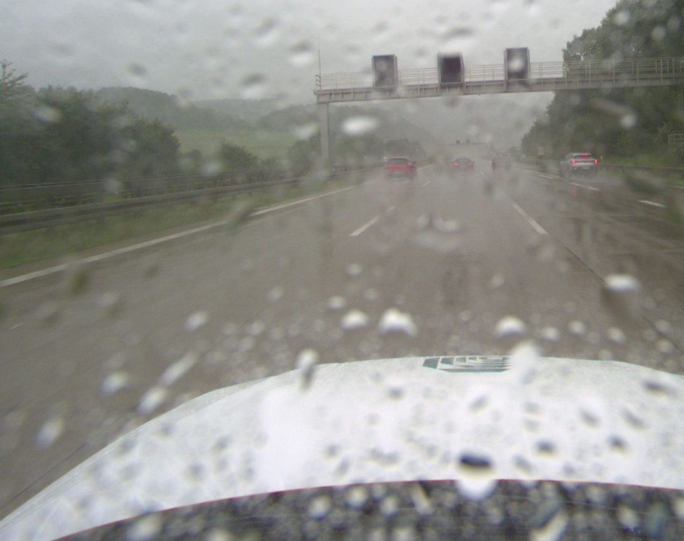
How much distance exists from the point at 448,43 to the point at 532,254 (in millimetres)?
26538

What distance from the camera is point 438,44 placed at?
1213 inches

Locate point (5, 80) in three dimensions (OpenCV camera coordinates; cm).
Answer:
(-2181, -1278, 3959)

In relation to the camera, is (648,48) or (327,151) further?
(648,48)

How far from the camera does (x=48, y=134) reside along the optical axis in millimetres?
46205

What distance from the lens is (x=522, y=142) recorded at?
103 ft

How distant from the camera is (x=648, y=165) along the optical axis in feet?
117

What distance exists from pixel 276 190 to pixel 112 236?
36.4 feet

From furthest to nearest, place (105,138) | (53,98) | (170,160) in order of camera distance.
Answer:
1. (170,160)
2. (105,138)
3. (53,98)

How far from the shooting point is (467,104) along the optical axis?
31.6 m

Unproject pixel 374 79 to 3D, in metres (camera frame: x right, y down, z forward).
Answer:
(2.00, -11.59, 32.44)

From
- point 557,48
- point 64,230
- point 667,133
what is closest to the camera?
point 64,230

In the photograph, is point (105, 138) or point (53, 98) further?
point (105, 138)

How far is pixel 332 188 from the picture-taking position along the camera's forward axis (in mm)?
28355

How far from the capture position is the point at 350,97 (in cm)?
3310

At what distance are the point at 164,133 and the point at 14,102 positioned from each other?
2238 centimetres

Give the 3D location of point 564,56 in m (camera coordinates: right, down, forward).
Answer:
(13.34, -12.45, 28.94)

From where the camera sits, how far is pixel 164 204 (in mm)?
14453

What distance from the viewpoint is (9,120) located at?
39164 millimetres

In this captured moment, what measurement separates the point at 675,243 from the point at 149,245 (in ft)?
31.9

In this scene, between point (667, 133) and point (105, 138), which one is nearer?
point (667, 133)

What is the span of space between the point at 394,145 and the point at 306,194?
1098cm

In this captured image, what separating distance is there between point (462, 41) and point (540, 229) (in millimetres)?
23714
